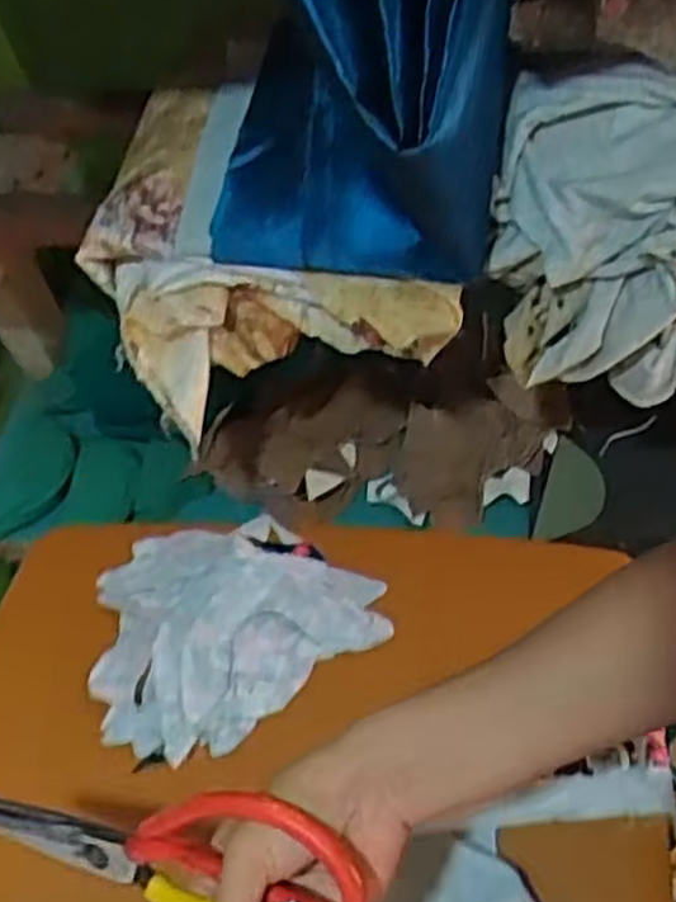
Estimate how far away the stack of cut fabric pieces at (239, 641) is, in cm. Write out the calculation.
Edges: (115, 637), (392, 637)
Physical size ≈ 19.6 cm
Size in pixels = 392 − 115 = 277 px
Focal length ≈ 960 px
Distance = focal length × physical size ÷ size in pixels = 960 × 19.6 ÷ 277 = 67.9 cm
